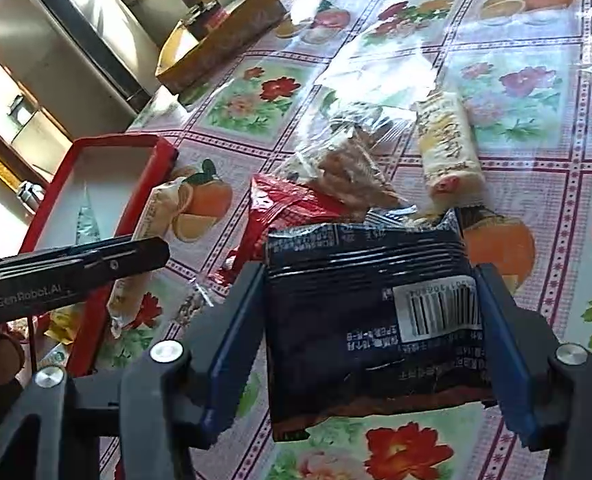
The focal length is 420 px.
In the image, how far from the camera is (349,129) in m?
0.278

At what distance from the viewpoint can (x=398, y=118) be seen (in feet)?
0.971

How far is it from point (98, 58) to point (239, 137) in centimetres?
183.3

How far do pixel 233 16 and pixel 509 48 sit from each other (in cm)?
31.2

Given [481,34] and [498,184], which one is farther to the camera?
[481,34]

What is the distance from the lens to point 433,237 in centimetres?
11.4

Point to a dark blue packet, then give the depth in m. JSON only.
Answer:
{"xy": [371, 310], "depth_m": 0.107}

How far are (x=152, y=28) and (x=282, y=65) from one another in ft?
6.494

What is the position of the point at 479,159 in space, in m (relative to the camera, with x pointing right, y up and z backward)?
(0.110, 0.047, -0.234)

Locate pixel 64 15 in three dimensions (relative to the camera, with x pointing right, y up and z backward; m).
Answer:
(-1.157, 0.980, -1.587)

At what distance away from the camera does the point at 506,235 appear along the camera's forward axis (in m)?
0.200

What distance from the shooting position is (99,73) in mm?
1837

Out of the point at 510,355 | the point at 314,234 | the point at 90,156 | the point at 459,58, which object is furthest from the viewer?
the point at 90,156

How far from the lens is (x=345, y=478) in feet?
0.598

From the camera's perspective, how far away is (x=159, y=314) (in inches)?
12.88

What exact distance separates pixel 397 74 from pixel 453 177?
14.9 cm

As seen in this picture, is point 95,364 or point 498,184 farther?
point 95,364

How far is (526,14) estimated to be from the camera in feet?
0.894
